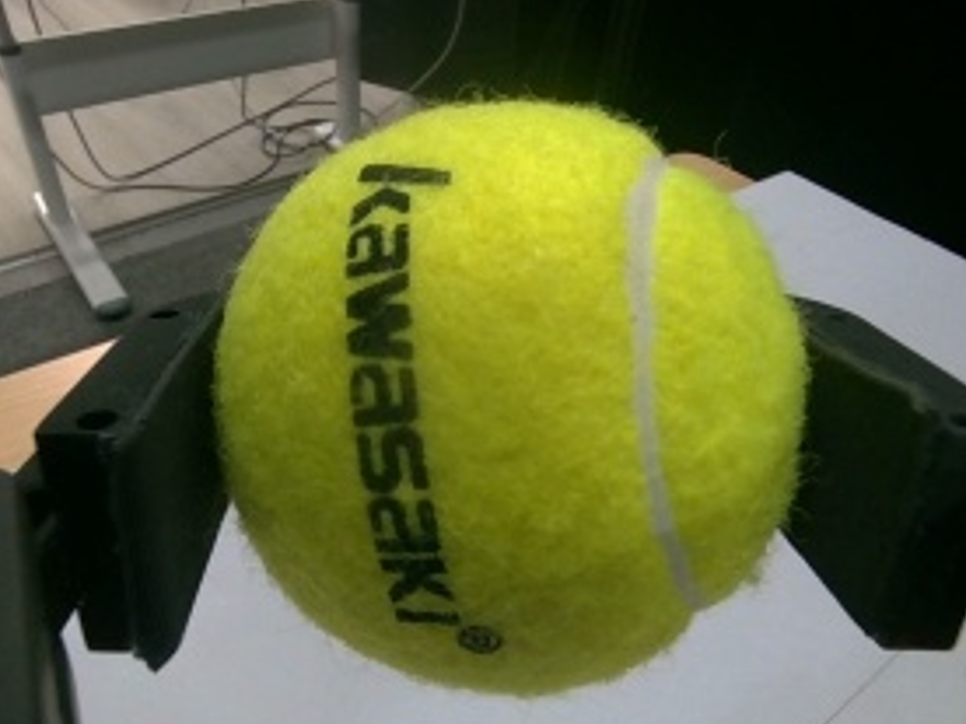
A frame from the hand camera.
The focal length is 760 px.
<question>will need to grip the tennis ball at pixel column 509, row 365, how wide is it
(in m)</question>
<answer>0.065</answer>
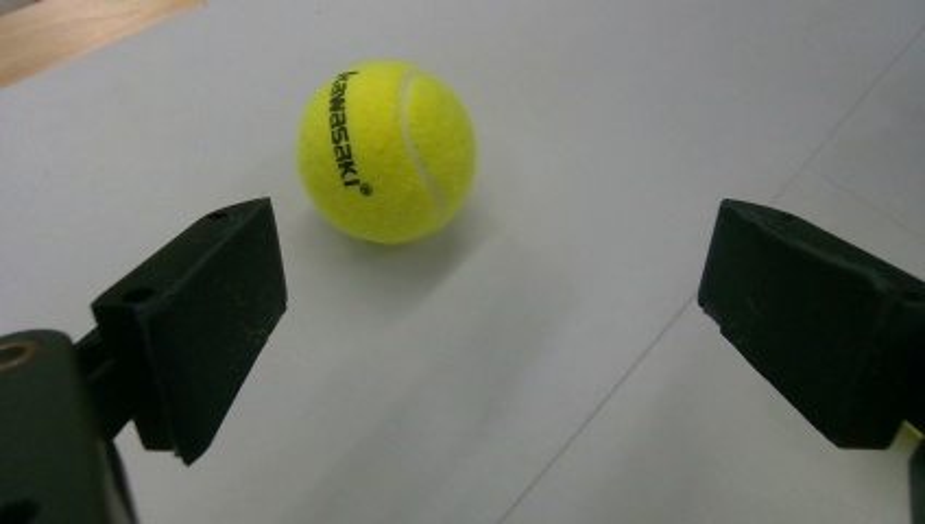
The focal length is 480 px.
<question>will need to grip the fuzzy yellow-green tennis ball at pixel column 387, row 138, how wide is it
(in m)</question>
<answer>0.059</answer>
